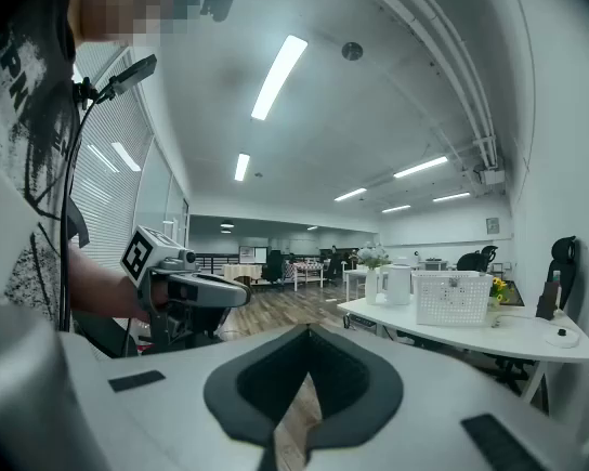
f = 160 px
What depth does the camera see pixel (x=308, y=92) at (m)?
2.31 m

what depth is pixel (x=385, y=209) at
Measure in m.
6.21 m

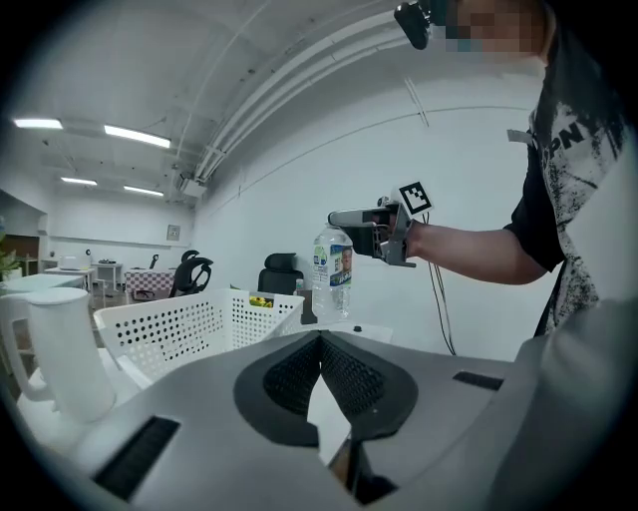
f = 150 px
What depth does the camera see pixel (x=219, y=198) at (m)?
2.81 m

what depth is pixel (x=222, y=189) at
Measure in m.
2.75 m

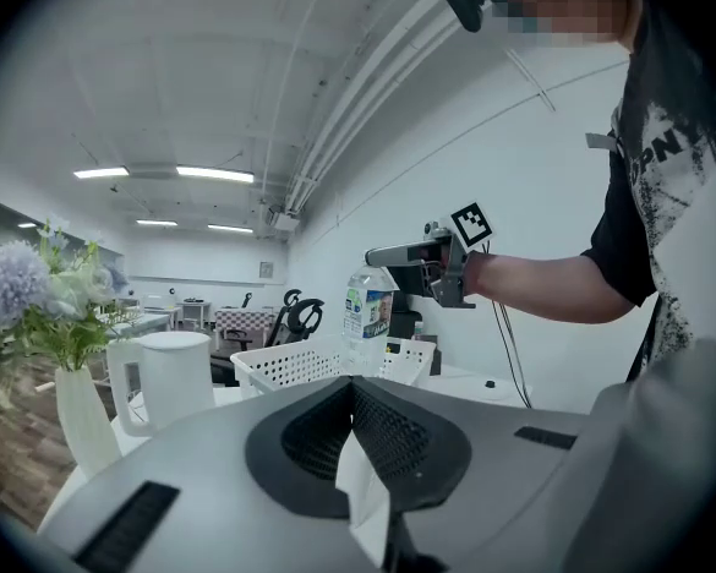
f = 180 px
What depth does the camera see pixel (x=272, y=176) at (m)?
3.43 m

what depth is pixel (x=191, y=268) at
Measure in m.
4.44 m

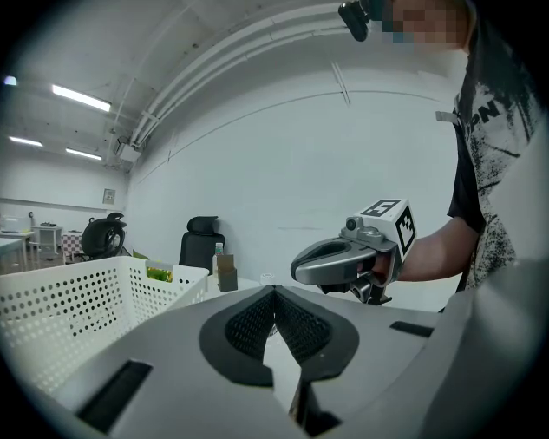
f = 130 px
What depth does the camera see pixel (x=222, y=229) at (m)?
1.12 m

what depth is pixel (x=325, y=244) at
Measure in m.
0.19 m

